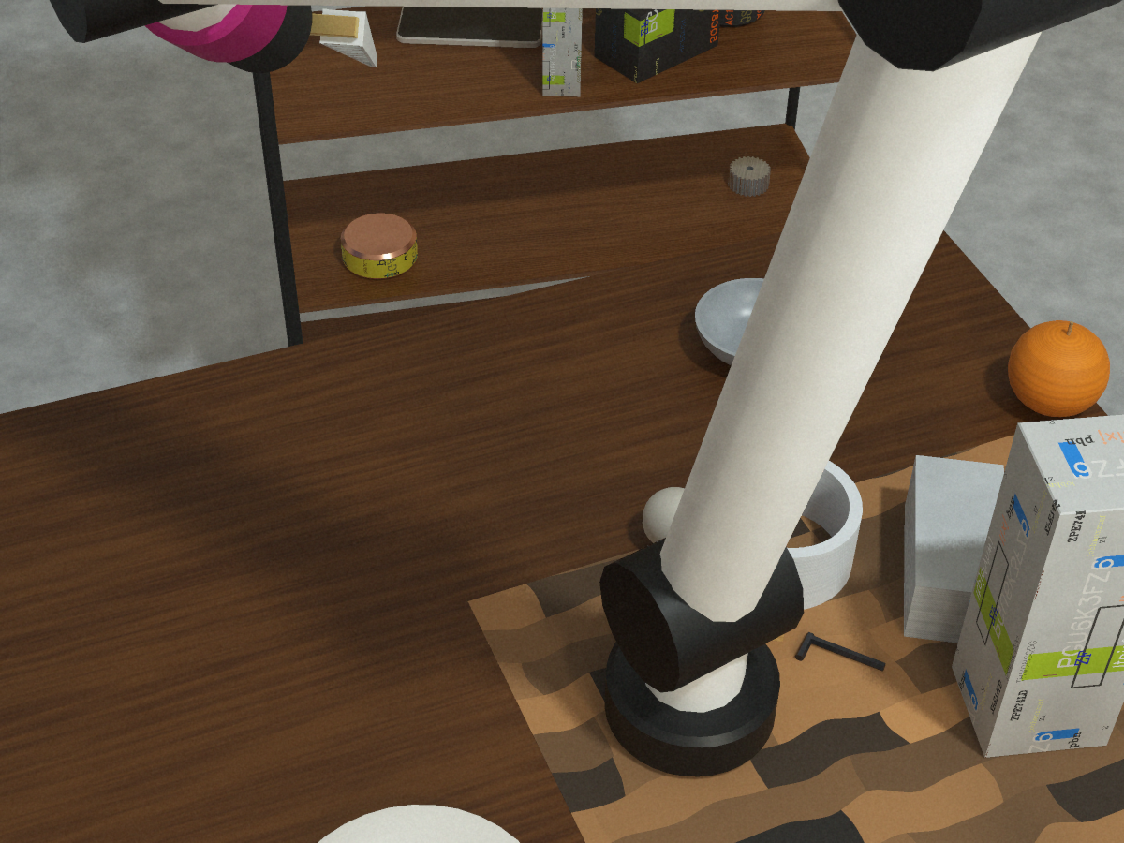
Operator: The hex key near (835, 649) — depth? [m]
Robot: 1.002 m
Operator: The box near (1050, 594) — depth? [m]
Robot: 0.857 m
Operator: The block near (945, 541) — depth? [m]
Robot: 1.008 m
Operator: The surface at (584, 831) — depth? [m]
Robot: 0.915 m
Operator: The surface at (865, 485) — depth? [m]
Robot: 1.105 m
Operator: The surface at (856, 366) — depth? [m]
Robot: 0.691 m
